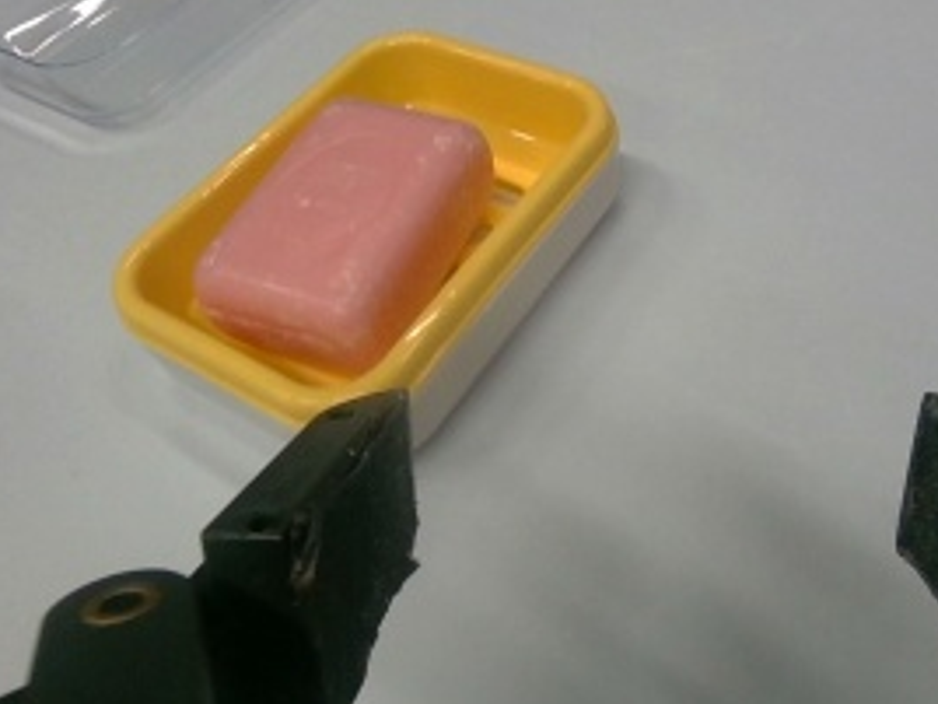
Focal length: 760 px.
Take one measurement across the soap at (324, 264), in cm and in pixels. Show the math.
Physical size ≈ 8.1 cm
Edge pixels: (262, 348), (438, 113)
Size in the image = √((438 - 262)² + (348 - 113)²) = 294 px
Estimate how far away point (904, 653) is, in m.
0.166
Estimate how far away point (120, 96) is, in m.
0.294
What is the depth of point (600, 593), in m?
0.179
